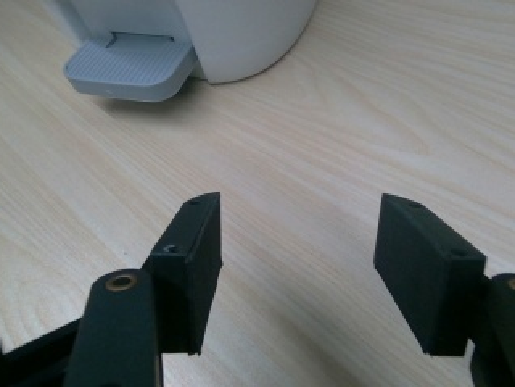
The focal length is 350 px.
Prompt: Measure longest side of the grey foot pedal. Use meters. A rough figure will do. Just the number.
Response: 0.07

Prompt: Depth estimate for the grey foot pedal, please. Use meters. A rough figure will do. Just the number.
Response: 0.18

